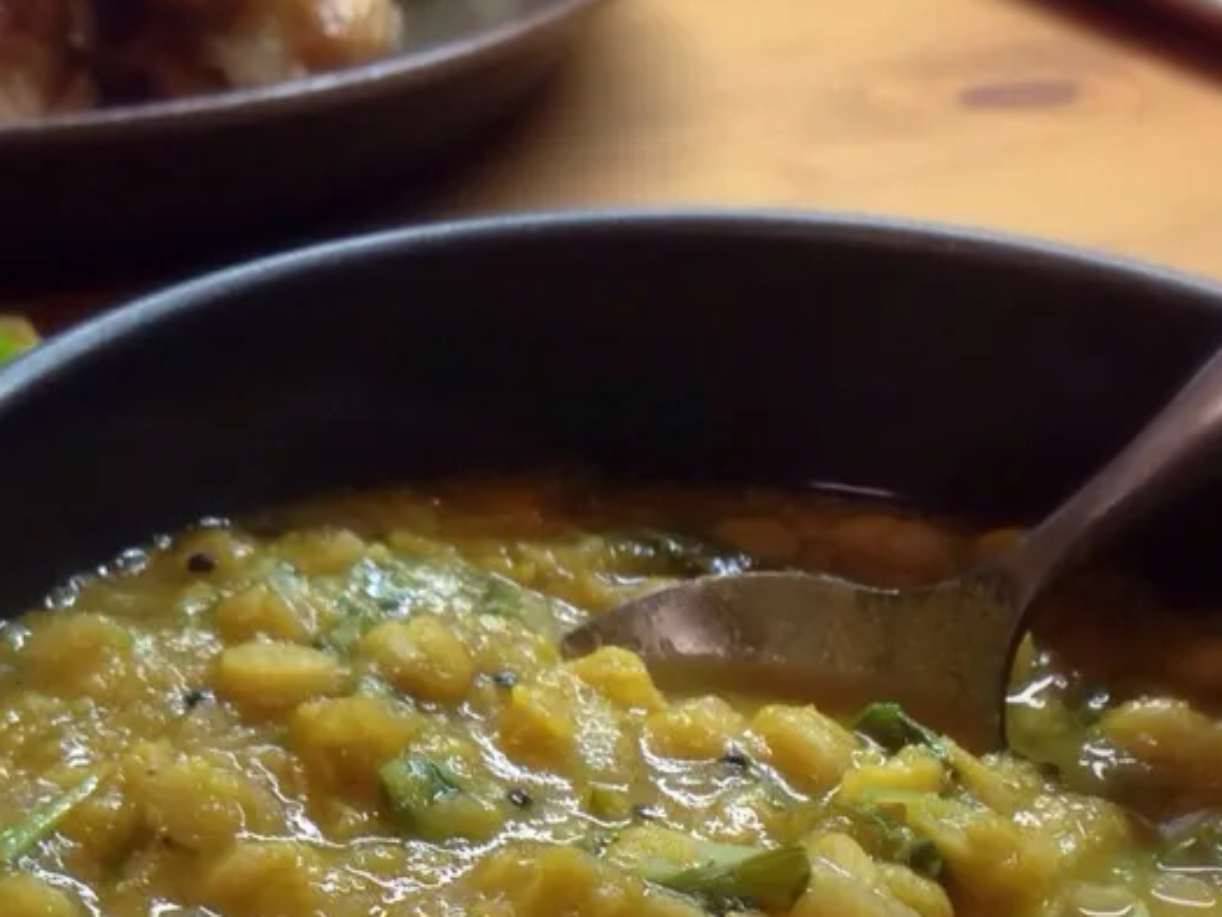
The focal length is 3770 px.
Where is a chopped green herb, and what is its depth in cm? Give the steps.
Position in the image: (740, 878)
Opposite edges: (654, 880), (812, 871)
Size in the image = sqrt((812 - 654)**2 + (880 - 871)**2) = 158 px
Real size ~ 1.5 cm
Depth = focal length * real size / size in the image = 3770 * 1.5 / 158 = 35.8 cm
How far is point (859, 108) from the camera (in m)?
0.618
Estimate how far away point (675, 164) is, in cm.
59.5
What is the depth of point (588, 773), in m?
0.376
